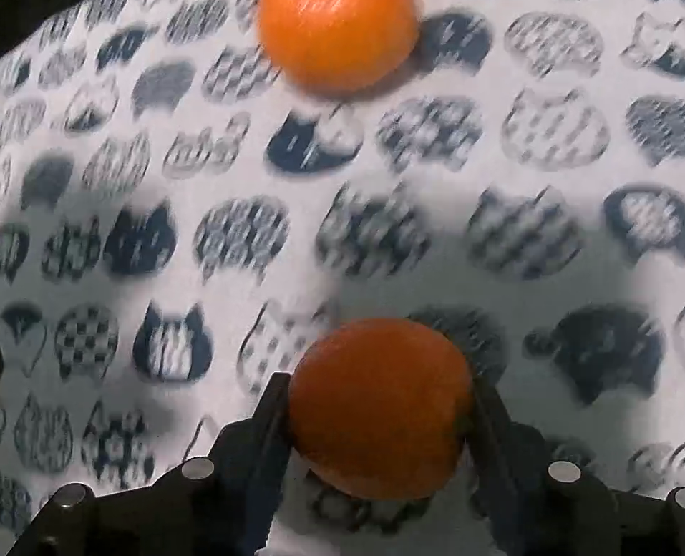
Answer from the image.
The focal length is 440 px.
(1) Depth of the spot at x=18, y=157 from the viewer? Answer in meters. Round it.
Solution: 0.21
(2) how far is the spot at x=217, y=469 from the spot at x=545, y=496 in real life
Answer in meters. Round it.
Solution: 0.06
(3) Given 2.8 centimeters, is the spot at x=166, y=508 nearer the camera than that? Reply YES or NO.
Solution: NO
